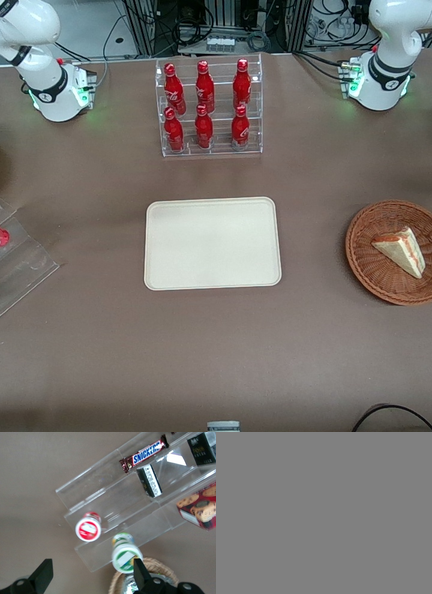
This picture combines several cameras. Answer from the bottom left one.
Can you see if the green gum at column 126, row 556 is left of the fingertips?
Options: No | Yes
No
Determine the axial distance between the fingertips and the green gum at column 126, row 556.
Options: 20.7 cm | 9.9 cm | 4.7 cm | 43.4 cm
9.9 cm
